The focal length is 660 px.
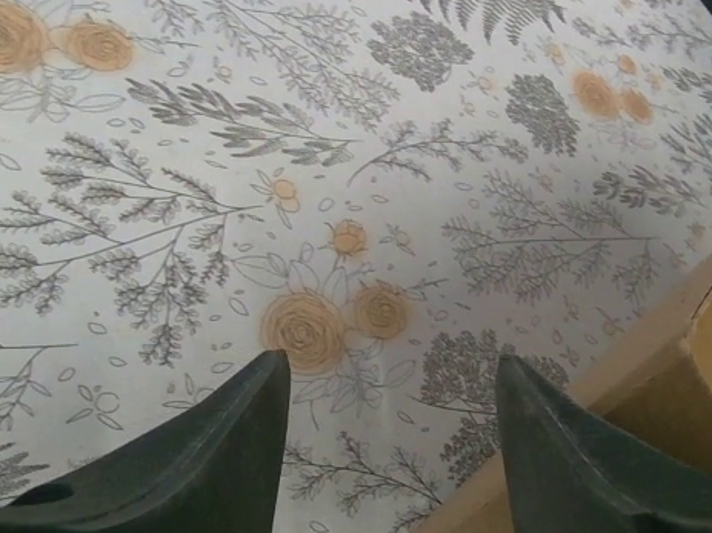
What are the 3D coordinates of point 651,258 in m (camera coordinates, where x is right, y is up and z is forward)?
(0.190, 0.005, 0.412)

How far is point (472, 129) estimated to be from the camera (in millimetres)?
390

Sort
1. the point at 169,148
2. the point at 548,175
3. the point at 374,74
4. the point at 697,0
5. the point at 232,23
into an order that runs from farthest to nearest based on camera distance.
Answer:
1. the point at 697,0
2. the point at 548,175
3. the point at 374,74
4. the point at 232,23
5. the point at 169,148

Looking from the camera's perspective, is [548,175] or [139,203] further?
[548,175]

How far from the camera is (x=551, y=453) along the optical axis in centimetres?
9.4

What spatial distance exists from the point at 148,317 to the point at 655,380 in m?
0.204

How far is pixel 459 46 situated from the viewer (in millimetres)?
414

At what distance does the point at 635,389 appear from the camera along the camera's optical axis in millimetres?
127

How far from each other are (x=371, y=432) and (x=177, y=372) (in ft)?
0.284

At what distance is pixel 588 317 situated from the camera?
1.213 feet

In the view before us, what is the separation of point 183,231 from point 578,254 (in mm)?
228

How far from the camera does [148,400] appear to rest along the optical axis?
0.259 metres

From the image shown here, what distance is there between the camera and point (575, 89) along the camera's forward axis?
0.447 metres

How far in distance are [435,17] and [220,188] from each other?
19.6 cm

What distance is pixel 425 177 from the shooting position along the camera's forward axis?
0.360 metres

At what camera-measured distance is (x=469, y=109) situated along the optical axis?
1.297 ft

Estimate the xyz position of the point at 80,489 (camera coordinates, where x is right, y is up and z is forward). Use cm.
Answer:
(-3.1, -2.5, 7.6)

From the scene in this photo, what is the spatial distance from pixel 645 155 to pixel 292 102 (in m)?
0.259

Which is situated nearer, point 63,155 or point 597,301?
point 63,155

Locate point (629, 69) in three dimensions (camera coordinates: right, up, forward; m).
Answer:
(0.206, 0.148, 0.485)

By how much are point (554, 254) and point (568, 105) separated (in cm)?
12.0

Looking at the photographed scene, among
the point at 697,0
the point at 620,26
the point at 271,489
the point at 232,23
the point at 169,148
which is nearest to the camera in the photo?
the point at 271,489

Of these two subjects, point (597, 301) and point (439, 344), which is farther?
point (597, 301)
